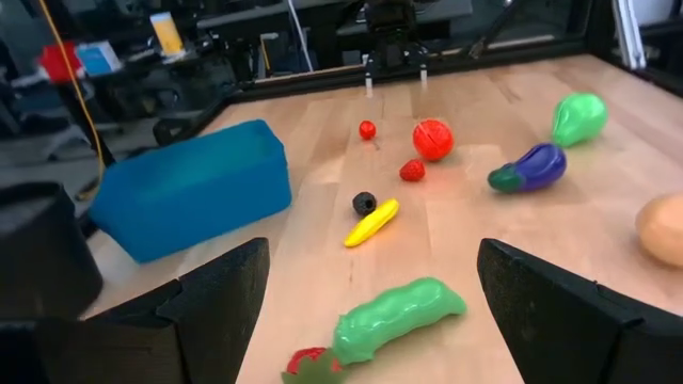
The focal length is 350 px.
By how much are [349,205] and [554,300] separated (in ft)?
0.947

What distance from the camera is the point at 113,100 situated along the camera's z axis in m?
3.455

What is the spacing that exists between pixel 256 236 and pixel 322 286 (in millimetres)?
105

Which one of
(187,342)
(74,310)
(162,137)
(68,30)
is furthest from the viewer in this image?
(68,30)

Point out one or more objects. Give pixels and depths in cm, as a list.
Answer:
- green cucumber [400, 318]: 21.1 cm
- blue tupperware [192, 197]: 32.7 cm

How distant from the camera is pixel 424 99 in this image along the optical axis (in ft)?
1.867

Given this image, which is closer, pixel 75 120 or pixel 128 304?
pixel 128 304

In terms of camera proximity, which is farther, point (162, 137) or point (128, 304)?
point (162, 137)

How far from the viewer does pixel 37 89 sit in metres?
2.137

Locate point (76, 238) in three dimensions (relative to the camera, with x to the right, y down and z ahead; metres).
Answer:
(-0.225, 0.036, 0.287)

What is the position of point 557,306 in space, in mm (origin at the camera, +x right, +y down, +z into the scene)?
(45, 24, 72)

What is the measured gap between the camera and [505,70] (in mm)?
619

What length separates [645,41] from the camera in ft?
1.945

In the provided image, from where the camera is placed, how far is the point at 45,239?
25.4 centimetres

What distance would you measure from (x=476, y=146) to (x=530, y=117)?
0.104 m

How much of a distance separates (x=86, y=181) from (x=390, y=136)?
119.72 inches

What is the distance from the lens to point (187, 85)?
344.7 centimetres

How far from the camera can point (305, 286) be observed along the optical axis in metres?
0.276
